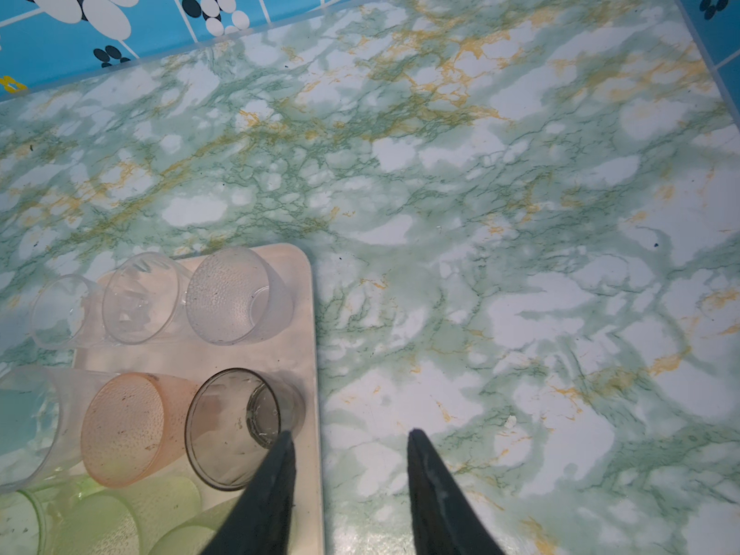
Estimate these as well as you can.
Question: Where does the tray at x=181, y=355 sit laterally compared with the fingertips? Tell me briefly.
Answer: It's 172 mm to the left.

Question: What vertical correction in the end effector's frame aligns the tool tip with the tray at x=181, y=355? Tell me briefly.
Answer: The gripper should go 133 mm down.

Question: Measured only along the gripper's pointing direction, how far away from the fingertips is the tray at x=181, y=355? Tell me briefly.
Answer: About 190 mm along the axis.

